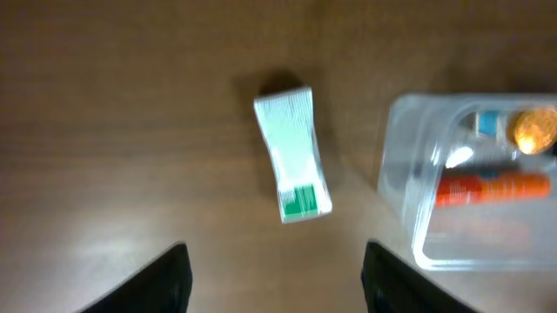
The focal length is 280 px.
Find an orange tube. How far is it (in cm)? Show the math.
Position in the image: (465, 189)
Edges: (491, 177), (493, 201)
Span in the image = sqrt((493 - 491)^2 + (201 - 177)^2) = 24 px
Real span ≈ 2.5 cm
Depth = focal length * real span / span in the image = 280 * 2.5 / 24 = 29.2 cm
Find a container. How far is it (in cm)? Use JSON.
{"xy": [486, 236], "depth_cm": 33.9}
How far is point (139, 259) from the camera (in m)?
0.32
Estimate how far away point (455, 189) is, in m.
0.28
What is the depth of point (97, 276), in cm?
31.9
